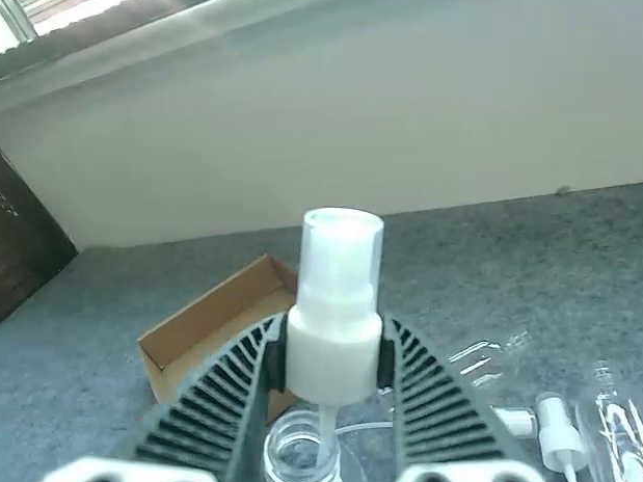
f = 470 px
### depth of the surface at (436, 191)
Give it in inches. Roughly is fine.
20 in

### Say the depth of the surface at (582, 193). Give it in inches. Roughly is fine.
17 in

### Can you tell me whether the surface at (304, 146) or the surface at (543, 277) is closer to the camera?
The surface at (543, 277)

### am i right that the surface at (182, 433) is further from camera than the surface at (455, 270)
No

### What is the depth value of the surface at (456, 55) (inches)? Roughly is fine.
16 in

